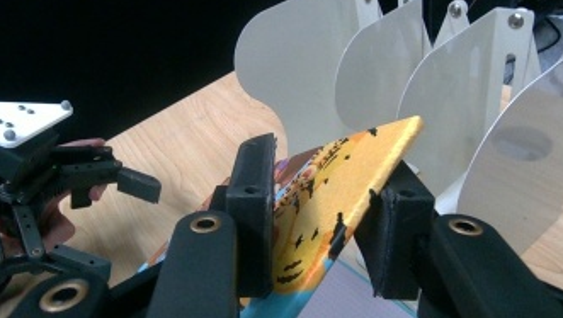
Input: quick q: the dividers @ <461, 82> under 10 cm from the cam? Answer yes or no.
Output: No.
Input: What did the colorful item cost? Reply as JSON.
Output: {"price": null, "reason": "The photo doesn't show what it cost."}
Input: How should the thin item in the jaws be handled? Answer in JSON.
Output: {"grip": "hold it by its flat faces with light, even pressure", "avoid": "bending it or crushing its corners", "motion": "move it slowly and keep it clear of the upright panels"}
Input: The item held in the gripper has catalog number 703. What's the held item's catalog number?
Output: It's 703.
Input: At what distance from the camera does the point at <303, 291> appear, in cm? No need to be exact.
Output: 7 cm from the camera.
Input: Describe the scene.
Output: A black two-jawed gripper holds a thin, colorful item with yellow, blue and dark markings above a light wooden surface. Several pale, rounded upright panels stand behind it, and another black gripper with a white plate on it is at the left. The background at the upper left is very dark.
